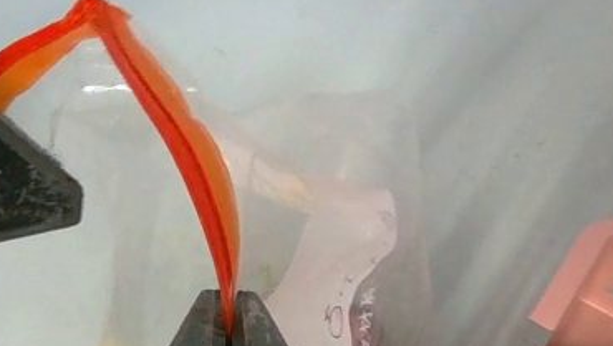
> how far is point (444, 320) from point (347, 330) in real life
6.1 centimeters.
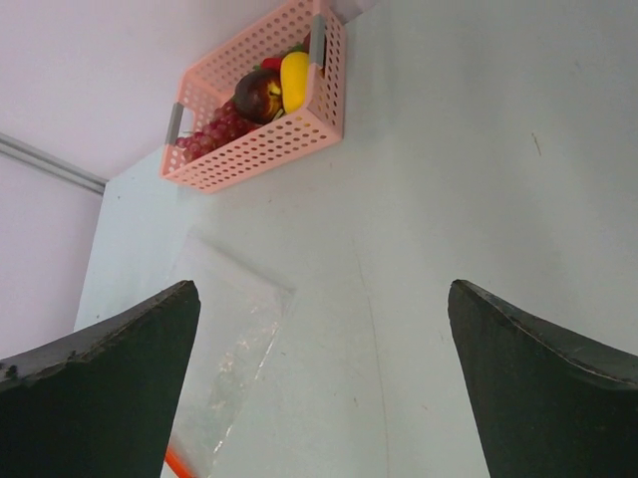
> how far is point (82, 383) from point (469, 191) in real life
38.4 centimeters.
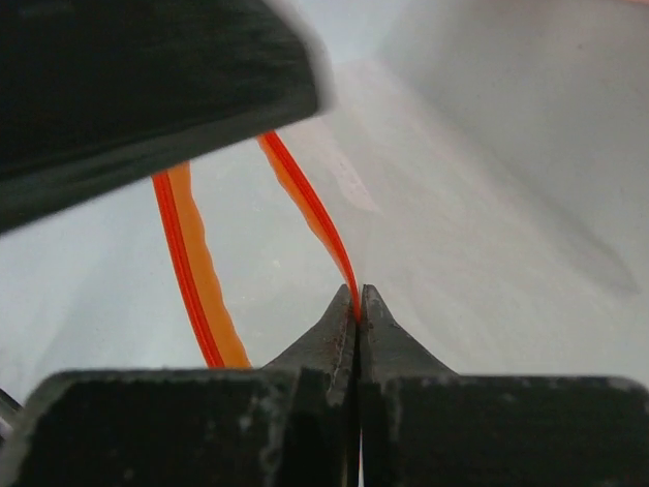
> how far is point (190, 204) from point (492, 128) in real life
26.4 centimeters.
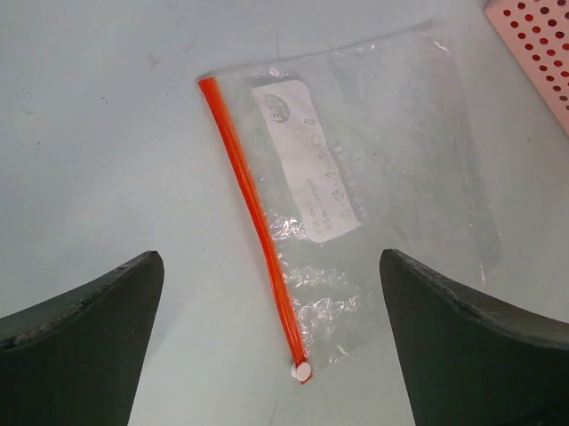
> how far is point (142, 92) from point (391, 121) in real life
22.1 centimeters.
